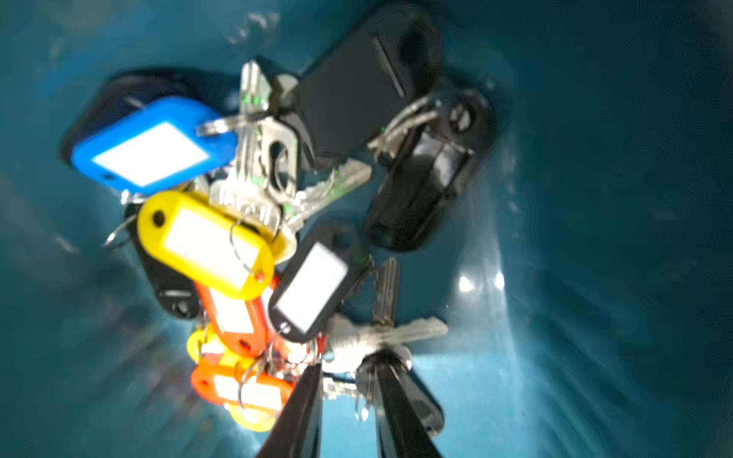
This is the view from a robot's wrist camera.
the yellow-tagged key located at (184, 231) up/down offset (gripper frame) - Up by 5.1 cm.
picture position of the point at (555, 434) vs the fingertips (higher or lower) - Lower.
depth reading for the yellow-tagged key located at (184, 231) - 8.2 cm.
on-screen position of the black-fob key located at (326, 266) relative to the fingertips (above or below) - Above.
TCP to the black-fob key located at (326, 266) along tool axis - 0.9 cm.
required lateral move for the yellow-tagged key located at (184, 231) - Left.
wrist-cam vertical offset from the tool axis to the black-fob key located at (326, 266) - Up by 4.0 cm.
